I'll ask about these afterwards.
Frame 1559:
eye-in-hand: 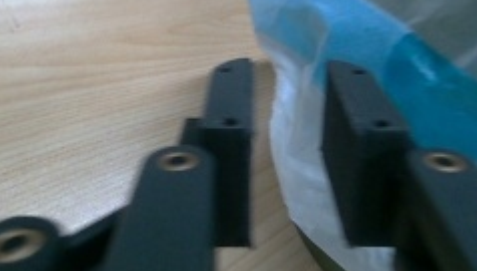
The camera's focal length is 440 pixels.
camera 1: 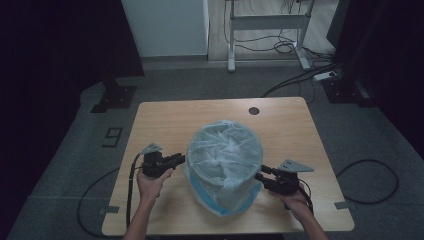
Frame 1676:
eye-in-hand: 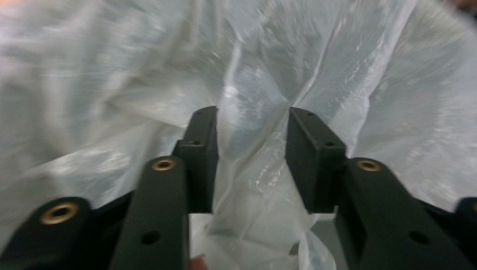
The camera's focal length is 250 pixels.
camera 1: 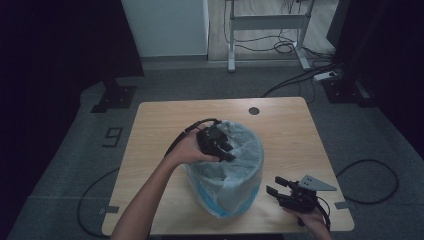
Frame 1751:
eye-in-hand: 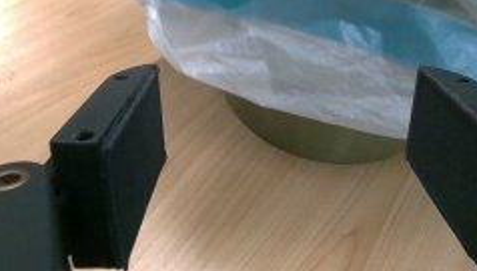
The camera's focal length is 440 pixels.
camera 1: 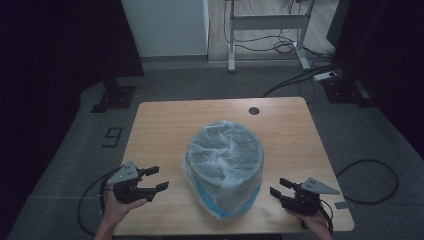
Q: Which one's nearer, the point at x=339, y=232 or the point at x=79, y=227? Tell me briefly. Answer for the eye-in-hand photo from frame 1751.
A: The point at x=79, y=227 is closer to the camera.
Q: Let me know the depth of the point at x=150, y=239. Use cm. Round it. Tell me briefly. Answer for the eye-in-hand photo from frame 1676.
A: The point at x=150, y=239 sits about 5 cm away.
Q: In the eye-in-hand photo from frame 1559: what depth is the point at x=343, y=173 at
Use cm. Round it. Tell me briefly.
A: 9 cm from the camera.
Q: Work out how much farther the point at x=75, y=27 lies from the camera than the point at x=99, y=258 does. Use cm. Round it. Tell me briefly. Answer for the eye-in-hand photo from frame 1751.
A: Looks like 28 cm.
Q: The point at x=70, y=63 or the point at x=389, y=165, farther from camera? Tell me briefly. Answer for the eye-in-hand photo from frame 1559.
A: Looks like the point at x=70, y=63.
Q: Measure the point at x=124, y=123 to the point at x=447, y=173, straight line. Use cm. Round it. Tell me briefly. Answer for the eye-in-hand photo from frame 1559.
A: Roughly 17 cm.
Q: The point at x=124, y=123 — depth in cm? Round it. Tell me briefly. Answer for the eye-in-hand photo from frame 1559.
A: The camera is 22 cm from the point at x=124, y=123.
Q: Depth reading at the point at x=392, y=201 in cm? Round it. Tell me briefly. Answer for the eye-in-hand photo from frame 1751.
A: Estimated at 27 cm.
